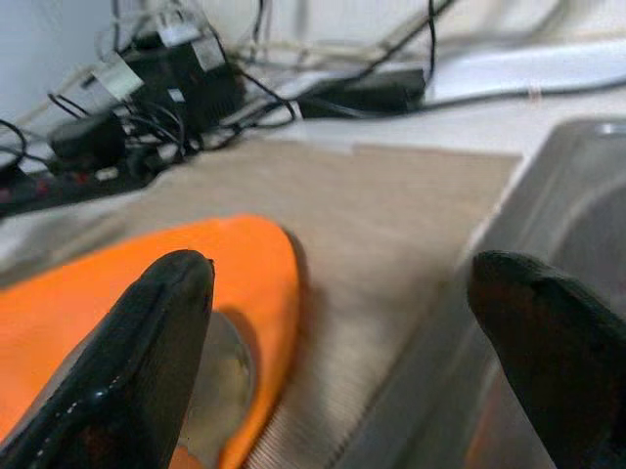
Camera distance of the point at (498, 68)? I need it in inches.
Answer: Looks like 14.3 inches.
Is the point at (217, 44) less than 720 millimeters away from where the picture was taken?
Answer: yep
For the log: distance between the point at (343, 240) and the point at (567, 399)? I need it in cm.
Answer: Roughly 17.5 centimeters in a straight line.
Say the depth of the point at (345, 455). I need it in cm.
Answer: Estimated at 13.4 centimeters.
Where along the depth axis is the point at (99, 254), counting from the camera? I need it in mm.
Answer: 284 millimeters or so.
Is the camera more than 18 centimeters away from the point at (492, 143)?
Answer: yep
